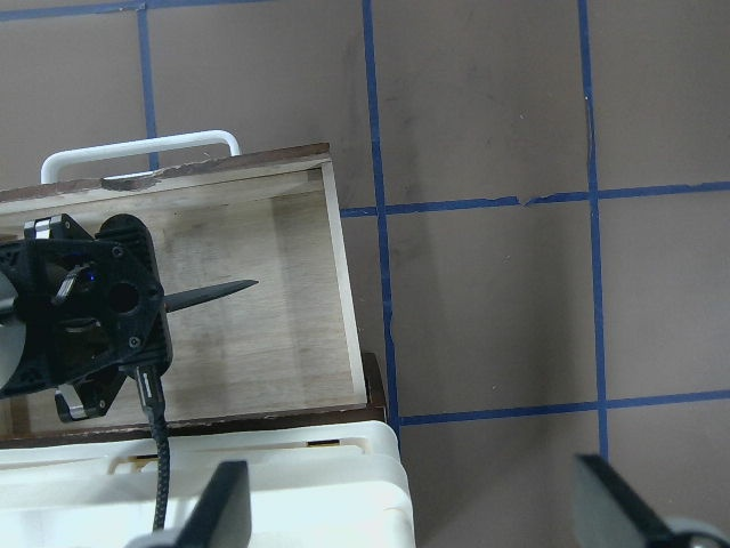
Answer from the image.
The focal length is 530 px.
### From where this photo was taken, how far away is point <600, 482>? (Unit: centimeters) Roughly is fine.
13 cm

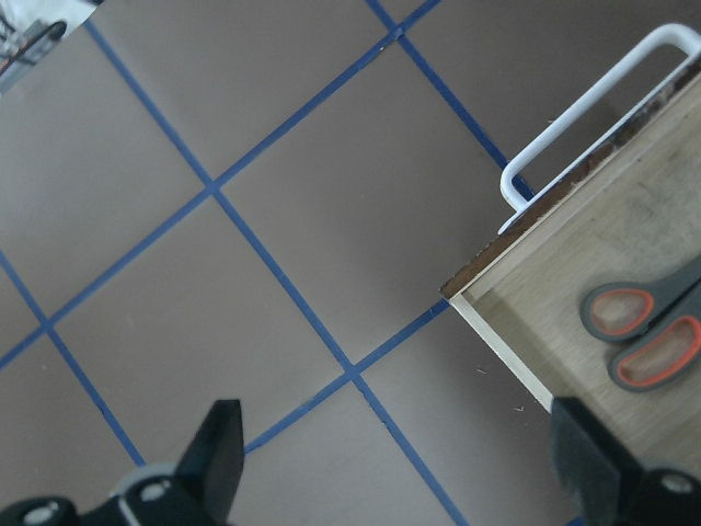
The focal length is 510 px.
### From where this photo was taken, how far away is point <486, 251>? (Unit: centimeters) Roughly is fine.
36 cm

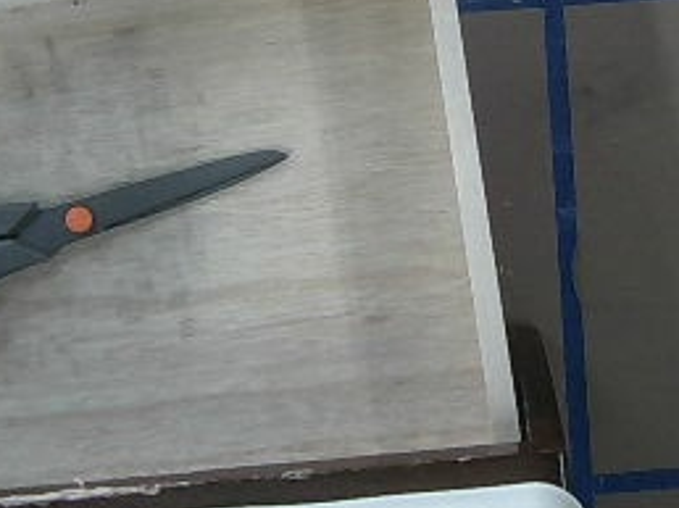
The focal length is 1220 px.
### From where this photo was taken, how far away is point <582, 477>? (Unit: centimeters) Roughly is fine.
60 cm

